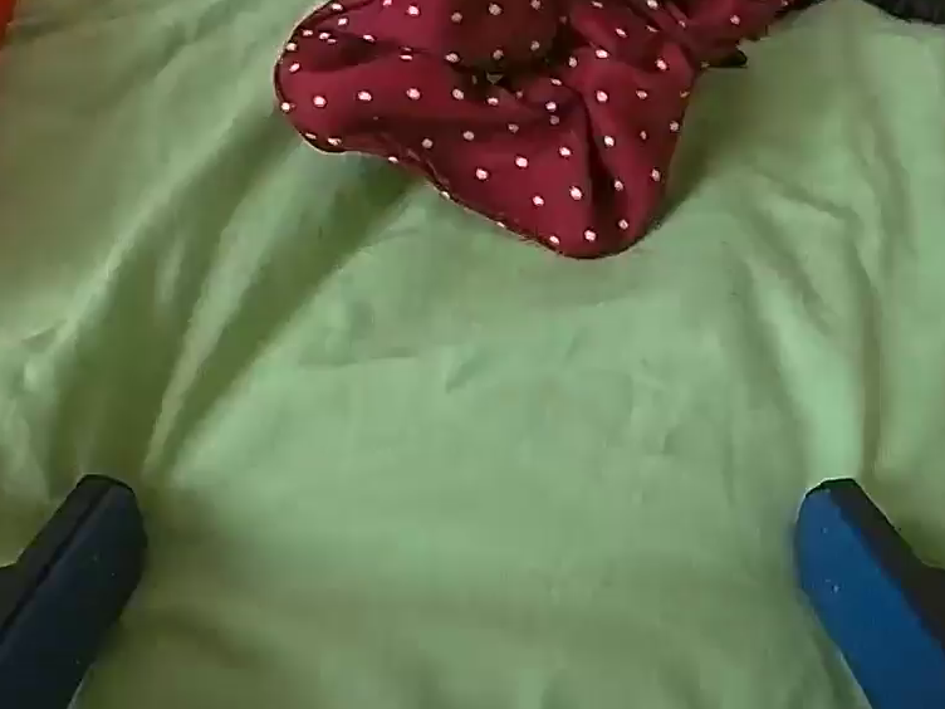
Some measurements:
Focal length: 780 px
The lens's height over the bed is 0.10 metres.
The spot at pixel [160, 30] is 0.00 metres above the bed.
